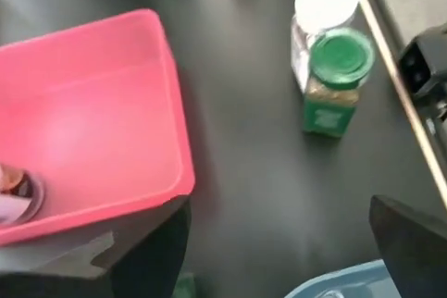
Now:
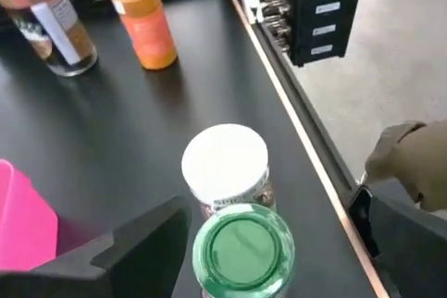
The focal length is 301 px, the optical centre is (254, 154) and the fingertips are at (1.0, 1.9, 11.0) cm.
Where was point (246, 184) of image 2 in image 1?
[339, 18]
